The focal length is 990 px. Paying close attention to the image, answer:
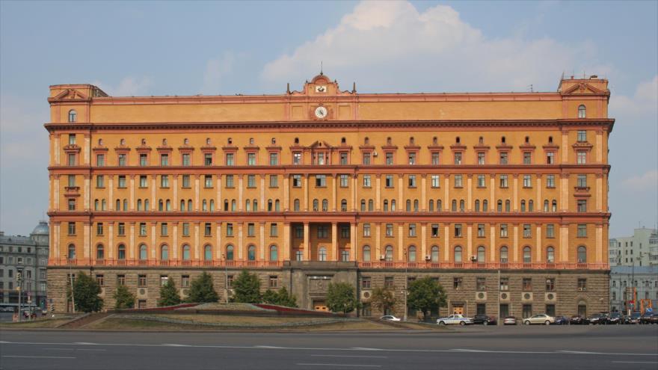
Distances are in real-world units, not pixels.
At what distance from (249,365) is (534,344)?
70.0 ft

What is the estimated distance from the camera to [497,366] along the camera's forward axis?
121 ft

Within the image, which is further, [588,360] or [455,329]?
[455,329]

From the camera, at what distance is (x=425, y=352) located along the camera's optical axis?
4381 centimetres

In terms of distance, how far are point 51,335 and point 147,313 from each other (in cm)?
1651

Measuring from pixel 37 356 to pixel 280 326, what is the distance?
93.9 ft

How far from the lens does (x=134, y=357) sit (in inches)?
1567

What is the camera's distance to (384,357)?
40.3 m

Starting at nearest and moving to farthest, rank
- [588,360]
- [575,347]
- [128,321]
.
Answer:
[588,360]
[575,347]
[128,321]

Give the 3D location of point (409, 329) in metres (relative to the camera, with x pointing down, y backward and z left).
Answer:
(10.83, -74.62, -6.03)

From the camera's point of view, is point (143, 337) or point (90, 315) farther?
point (90, 315)

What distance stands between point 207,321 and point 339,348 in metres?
25.4

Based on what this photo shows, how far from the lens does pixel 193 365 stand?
3625cm

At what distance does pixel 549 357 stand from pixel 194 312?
38.7 metres

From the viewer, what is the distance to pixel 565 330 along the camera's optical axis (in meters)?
78.1

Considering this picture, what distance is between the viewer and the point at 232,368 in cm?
3562

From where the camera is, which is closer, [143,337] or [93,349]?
[93,349]

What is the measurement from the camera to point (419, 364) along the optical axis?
3741 cm

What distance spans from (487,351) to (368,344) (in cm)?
692

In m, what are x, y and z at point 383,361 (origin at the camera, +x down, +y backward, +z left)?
(6.83, -38.47, -2.10)

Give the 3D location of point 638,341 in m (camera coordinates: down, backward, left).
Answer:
(8.84, -56.00, -17.41)

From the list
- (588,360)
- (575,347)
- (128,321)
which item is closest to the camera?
(588,360)

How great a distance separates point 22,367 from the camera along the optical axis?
36.1 metres
